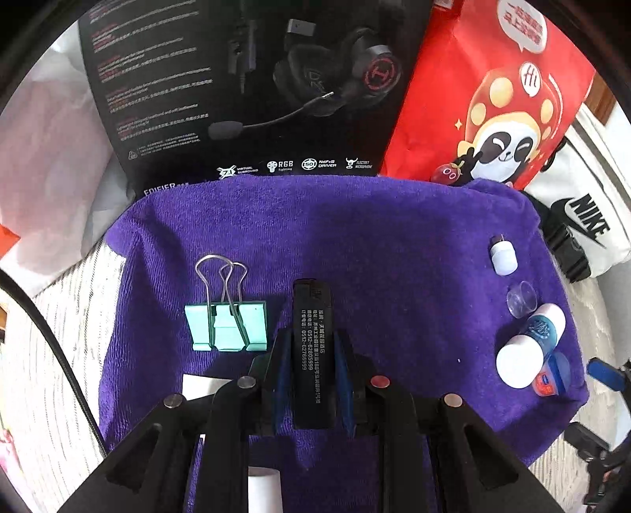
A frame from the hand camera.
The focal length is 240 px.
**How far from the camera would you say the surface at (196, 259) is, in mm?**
136 millimeters.

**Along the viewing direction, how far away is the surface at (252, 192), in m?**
0.134 meters.

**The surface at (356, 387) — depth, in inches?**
3.0 inches.

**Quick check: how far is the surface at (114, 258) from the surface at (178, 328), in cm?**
9.3 centimeters.

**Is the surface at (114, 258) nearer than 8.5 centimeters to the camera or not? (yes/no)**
No.

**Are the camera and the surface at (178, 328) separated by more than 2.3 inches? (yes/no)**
Yes.

